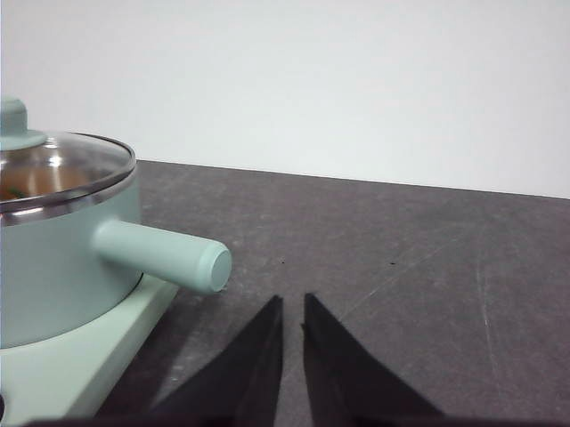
Of the two, the point at (511, 332) and the point at (338, 100), which is closest to the camera?
Answer:
the point at (511, 332)
Relative to the camera, is the point at (113, 373) nearer than the point at (290, 383)?
Answer:
yes
Which one is deeper in the image, the point at (552, 199) or the point at (216, 285)?
Answer:
the point at (552, 199)
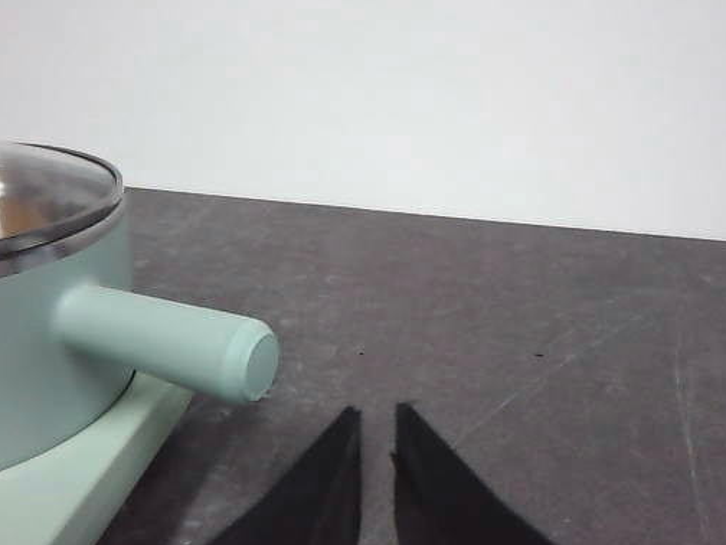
Of the two, the point at (183, 443) and the point at (274, 253), which is closest to the camera?
Answer:
the point at (183, 443)
Relative to the camera, is the point at (624, 95) nearer than the point at (170, 444)?
Answer:
no
Which one is deeper in the image, the point at (307, 117) or the point at (624, 488)?
Answer:
the point at (307, 117)
